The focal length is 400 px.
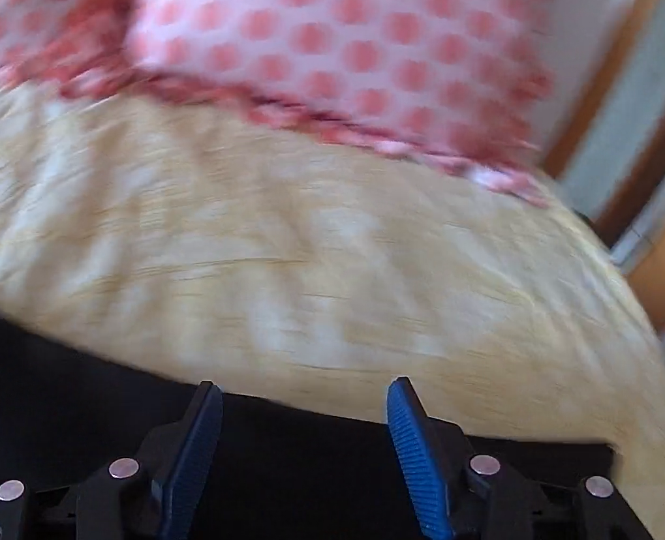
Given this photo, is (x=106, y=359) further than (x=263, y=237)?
No

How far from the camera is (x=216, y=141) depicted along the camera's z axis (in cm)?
27.3

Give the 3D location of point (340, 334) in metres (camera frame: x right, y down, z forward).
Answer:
(0.004, 0.030, 0.184)

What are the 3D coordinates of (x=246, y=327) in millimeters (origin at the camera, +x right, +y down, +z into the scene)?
(-37, 25, 170)

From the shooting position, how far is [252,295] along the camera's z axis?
18.4cm

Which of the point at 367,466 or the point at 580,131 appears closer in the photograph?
the point at 367,466

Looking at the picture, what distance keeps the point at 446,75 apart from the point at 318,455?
294 mm

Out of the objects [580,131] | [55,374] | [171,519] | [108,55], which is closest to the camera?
[171,519]

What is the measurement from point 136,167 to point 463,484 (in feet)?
0.782

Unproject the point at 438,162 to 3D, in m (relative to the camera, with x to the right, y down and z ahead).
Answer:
(0.094, -0.096, 0.341)

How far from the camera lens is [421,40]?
277 millimetres

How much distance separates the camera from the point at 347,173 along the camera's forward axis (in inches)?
11.58

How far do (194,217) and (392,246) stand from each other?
119 millimetres

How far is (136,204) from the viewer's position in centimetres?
20.1

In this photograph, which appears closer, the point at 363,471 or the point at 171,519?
the point at 171,519

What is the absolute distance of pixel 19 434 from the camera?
10.1 centimetres

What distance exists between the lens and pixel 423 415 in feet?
0.321

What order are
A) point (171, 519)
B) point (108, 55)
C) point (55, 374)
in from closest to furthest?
point (171, 519) → point (55, 374) → point (108, 55)

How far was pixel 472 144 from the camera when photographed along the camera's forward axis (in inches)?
13.60

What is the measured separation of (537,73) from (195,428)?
0.453 metres

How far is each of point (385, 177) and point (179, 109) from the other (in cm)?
17.5

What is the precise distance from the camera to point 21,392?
11.1 centimetres

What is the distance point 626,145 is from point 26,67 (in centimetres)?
285.0
